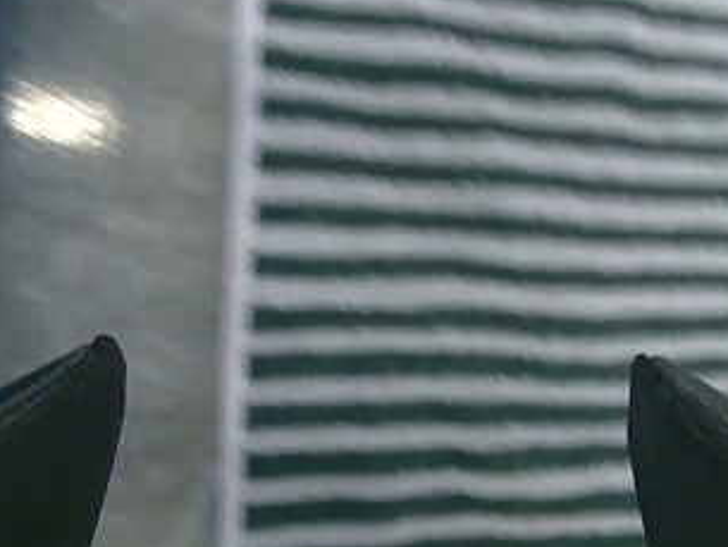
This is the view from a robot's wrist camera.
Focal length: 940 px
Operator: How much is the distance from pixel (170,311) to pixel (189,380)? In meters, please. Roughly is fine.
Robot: Around 0.02 meters, point to point.
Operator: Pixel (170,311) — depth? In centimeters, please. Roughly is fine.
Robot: It's 29 centimeters away.
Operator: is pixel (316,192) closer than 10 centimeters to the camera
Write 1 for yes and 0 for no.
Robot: 0
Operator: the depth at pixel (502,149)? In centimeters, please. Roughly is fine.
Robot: The depth is 32 centimeters.
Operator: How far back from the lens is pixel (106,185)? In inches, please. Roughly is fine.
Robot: Estimated at 11 inches.
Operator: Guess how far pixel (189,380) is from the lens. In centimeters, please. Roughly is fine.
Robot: The camera is 29 centimeters from pixel (189,380).
